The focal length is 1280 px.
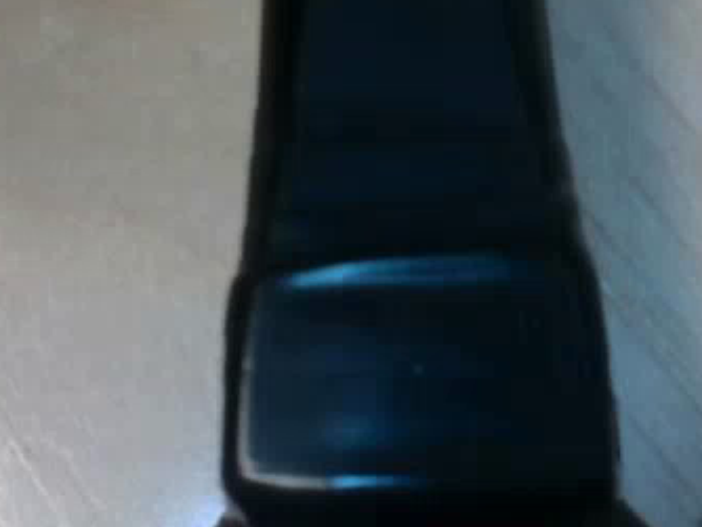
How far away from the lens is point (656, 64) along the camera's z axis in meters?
0.149

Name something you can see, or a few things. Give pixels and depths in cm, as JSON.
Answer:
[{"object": "handle", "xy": [408, 160], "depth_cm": 9.2}]

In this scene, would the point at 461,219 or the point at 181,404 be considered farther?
the point at 181,404

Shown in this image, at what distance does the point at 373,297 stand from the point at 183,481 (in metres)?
0.055

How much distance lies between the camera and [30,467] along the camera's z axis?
137mm

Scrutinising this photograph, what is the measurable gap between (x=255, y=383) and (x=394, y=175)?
0.018 m

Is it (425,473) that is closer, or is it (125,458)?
(425,473)

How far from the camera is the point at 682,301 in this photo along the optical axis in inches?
5.53

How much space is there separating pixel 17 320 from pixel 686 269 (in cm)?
7.4

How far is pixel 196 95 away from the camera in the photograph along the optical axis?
15.0 centimetres

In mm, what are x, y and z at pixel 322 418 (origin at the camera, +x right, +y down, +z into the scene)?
(-2, 11, 88)

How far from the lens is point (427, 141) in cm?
9.3

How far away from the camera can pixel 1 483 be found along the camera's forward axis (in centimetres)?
13.7

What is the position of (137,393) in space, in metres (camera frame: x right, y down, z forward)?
(-0.023, 0.014, 0.139)

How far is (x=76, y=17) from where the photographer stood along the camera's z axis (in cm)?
15.3

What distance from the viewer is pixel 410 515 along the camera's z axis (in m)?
0.087

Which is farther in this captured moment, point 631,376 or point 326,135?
point 631,376
